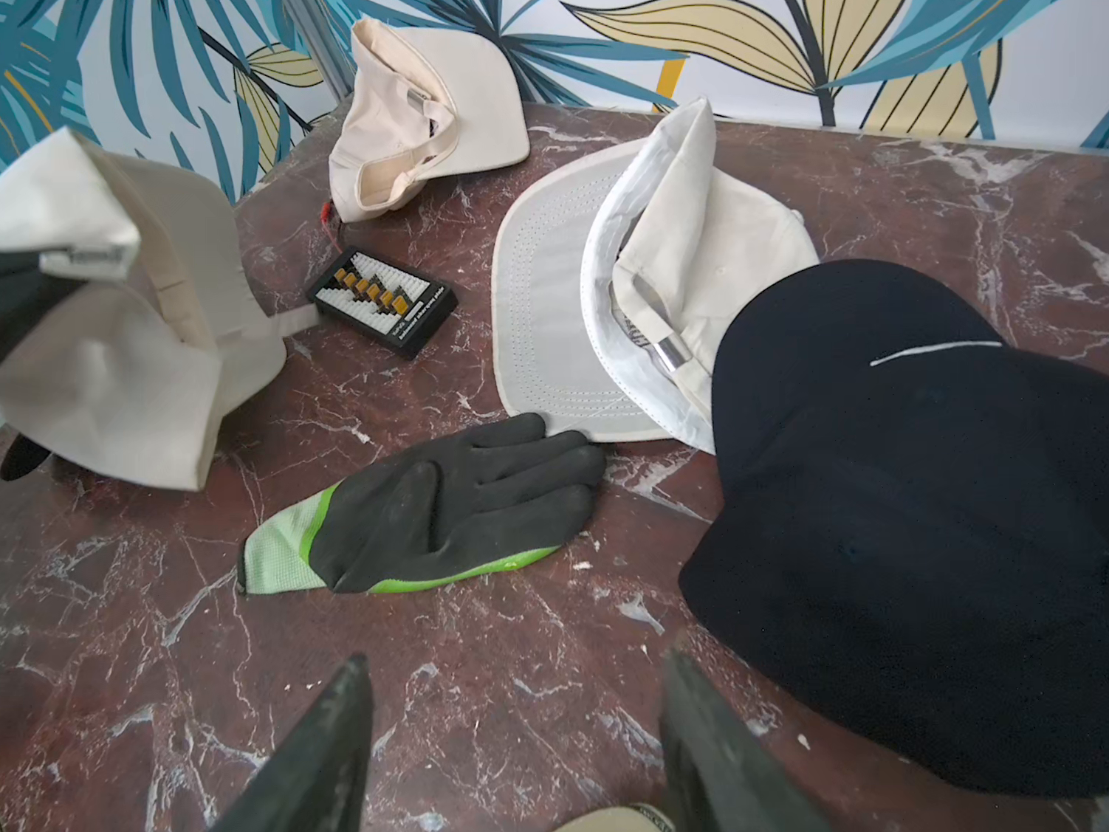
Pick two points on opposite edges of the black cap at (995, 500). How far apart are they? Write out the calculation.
Real size: about 14.2 cm
Opposite edges: (870, 740), (1068, 361)
Size in pixels = sqrt((1068 - 870)^2 + (740 - 361)^2) = 428 px
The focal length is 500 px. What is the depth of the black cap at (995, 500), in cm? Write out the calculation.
Distance = focal length * real size / size in pixels = 500 * 14.2 / 428 = 16.6 cm
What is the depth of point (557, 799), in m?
0.238
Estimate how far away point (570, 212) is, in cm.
34.8
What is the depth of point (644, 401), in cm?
31.5
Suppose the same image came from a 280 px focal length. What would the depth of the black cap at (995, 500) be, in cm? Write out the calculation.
Distance = focal length * real size / size in pixels = 280 * 14.2 / 428 = 9.3 cm
